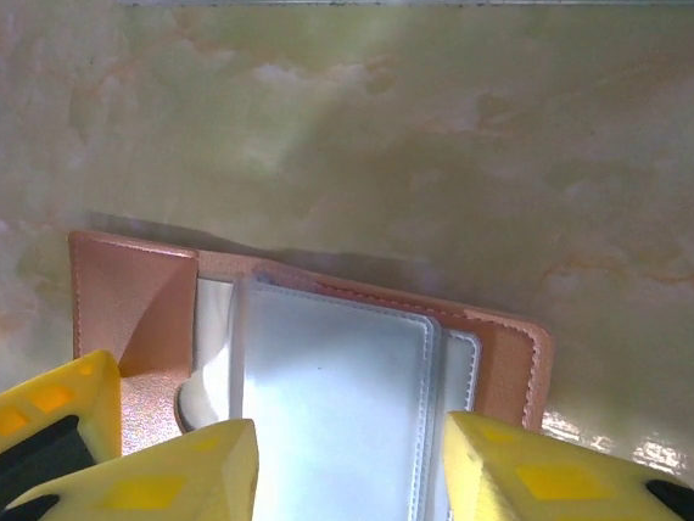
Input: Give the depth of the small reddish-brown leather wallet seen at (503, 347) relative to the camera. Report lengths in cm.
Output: 11.4 centimetres
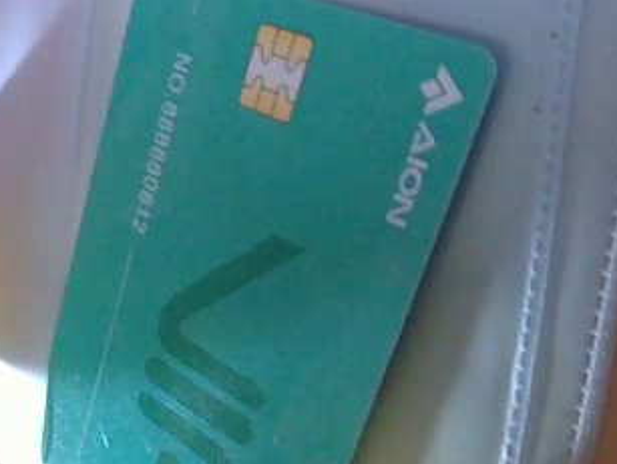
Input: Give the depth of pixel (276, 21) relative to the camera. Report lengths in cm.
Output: 10.8 centimetres
